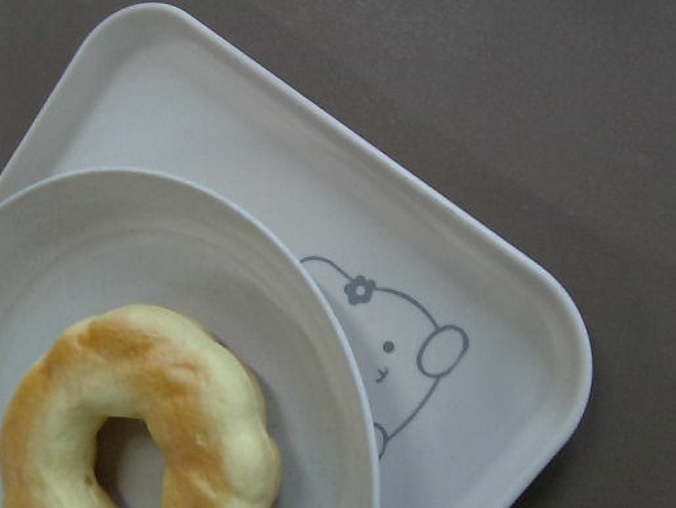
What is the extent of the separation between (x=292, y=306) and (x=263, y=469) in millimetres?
49

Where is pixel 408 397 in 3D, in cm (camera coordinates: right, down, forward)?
(2.2, 4.5, 19.0)

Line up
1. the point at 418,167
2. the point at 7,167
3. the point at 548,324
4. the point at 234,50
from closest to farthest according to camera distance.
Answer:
the point at 548,324 < the point at 418,167 < the point at 234,50 < the point at 7,167

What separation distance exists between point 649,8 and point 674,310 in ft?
0.290

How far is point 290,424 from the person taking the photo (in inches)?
7.55

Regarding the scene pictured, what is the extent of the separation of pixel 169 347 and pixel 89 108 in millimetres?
116

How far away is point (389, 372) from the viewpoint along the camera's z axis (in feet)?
0.634

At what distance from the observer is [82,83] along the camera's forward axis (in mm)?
243

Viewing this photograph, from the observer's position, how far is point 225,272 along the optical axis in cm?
19.6

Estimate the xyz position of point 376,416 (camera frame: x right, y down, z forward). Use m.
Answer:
(0.012, 0.052, 0.193)

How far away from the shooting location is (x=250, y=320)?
7.70 inches

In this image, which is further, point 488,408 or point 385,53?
point 385,53

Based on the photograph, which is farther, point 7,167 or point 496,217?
point 7,167

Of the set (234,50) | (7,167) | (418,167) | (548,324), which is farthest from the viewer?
(7,167)

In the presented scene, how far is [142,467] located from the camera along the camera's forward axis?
0.692 ft

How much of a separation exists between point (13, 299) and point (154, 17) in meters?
0.119

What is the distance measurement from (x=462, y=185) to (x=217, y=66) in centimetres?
10.2

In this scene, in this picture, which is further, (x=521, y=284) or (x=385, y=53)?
(x=385, y=53)

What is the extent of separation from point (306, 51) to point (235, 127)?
3.7cm

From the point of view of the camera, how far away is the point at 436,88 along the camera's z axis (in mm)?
199

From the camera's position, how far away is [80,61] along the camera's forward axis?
0.791ft

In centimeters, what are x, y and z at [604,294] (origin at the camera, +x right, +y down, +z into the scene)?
(7.7, 1.2, 17.7)

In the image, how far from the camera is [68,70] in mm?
243
